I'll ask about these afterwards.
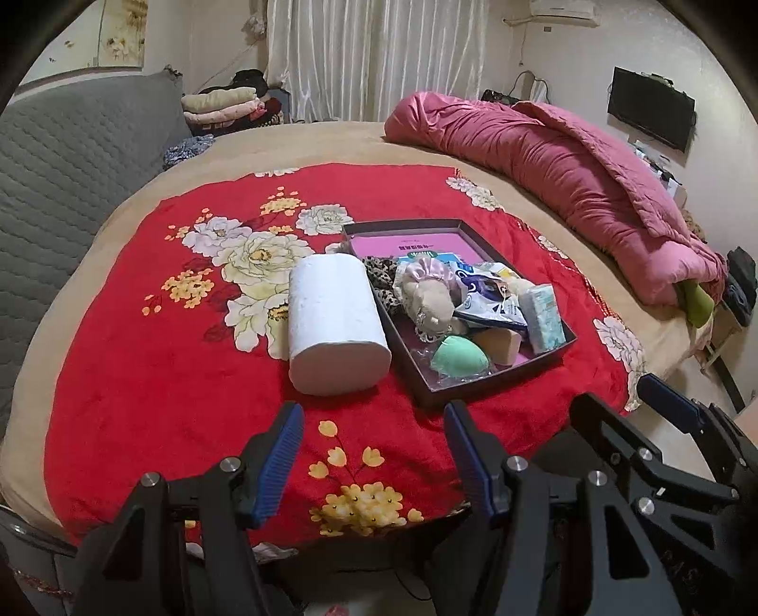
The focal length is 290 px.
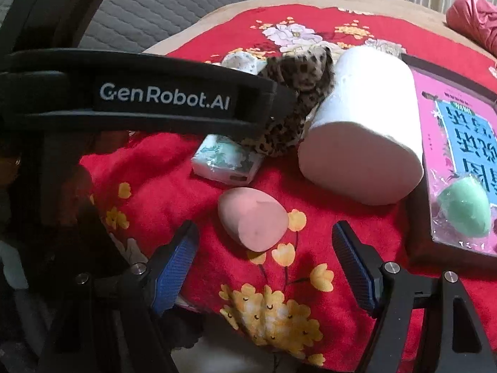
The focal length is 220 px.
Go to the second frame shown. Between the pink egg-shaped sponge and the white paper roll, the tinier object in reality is the pink egg-shaped sponge.
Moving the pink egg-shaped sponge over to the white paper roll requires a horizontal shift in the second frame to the right.
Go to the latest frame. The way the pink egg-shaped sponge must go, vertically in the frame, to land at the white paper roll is up.
